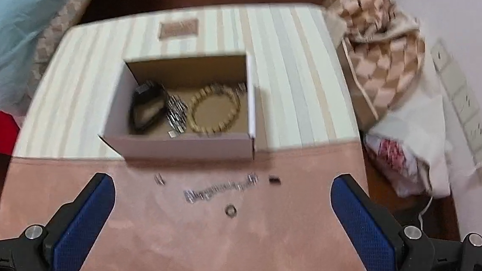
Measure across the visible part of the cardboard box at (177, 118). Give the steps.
True span ≈ 13.5 cm
Opposite edges: (176, 58), (178, 159)
Span in the image = √((178 - 176)² + (159 - 58)²) = 101 px
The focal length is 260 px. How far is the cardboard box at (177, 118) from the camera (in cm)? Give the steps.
Distance = focal length × true span / span in the image = 260 × 13.5 / 101 = 34.8 cm
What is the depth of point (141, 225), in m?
0.292
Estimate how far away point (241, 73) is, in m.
0.367
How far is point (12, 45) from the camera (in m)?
0.417
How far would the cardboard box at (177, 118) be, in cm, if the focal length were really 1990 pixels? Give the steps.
Distance = focal length × true span / span in the image = 1990 × 13.5 / 101 = 266.0 cm
